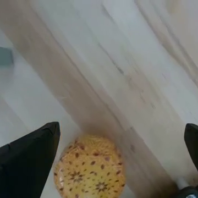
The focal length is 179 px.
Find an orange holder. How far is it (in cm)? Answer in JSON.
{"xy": [90, 168], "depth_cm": 15.0}
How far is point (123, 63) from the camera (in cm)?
17.3
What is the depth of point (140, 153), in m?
0.193
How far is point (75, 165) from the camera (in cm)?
15.0
